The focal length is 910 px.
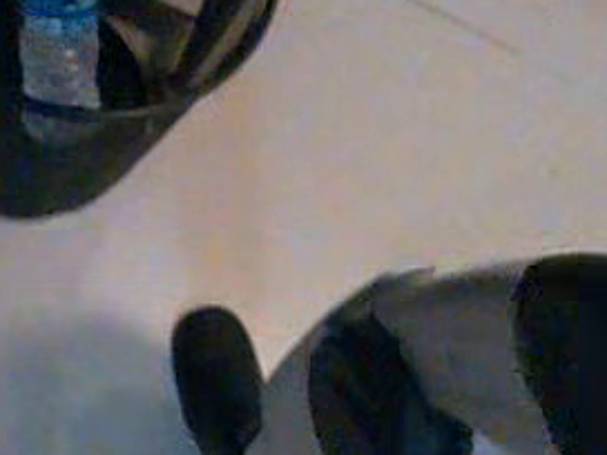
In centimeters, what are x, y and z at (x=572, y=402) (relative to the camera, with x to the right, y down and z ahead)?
(2.7, 1.8, 10.1)

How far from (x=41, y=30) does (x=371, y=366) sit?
385mm

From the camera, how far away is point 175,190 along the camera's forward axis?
0.764m

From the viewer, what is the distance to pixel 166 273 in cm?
74.4

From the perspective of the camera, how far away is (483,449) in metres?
0.399

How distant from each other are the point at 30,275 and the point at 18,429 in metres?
0.118

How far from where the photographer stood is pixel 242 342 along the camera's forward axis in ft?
2.424

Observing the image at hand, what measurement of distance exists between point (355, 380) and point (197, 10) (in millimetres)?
435

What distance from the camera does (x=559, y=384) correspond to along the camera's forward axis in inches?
4.07

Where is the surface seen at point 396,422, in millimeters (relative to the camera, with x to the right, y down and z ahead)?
(36, 79, 386)

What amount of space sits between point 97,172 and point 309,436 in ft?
0.860

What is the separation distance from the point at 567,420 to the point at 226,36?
0.572 metres

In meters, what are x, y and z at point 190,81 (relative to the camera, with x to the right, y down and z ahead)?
(-0.087, -0.112, 0.690)

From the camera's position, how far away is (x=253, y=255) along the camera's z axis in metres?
0.782

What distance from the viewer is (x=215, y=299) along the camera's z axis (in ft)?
2.485

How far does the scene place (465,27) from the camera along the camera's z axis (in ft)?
3.095

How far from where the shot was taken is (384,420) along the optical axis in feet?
1.270

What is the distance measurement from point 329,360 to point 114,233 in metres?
0.364
